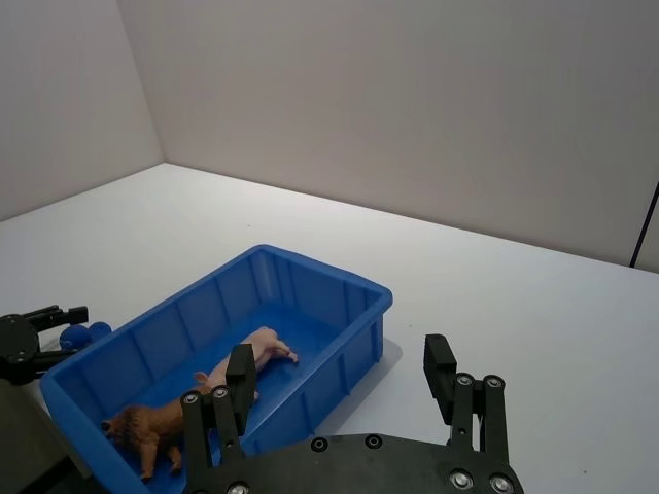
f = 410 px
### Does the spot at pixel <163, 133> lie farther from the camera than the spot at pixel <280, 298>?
Yes.

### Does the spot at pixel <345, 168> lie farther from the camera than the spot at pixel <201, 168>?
No.

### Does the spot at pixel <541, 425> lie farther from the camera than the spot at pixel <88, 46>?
No.

